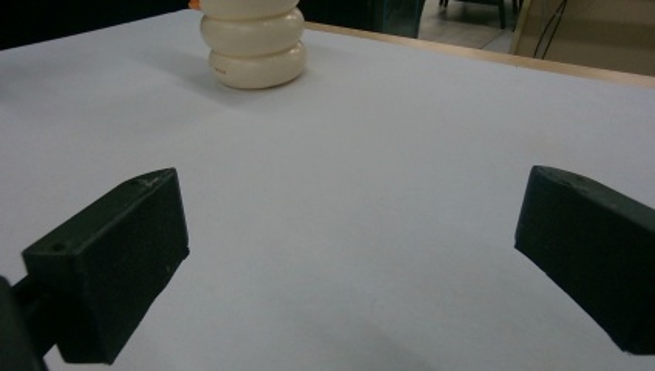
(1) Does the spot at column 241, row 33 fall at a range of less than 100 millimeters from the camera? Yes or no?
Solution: No.
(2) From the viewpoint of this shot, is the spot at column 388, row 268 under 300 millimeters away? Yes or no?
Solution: Yes.
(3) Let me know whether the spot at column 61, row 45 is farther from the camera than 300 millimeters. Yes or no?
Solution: Yes.
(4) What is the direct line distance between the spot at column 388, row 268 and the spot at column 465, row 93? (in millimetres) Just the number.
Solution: 220
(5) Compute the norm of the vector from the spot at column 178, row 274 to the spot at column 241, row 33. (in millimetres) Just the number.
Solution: 224
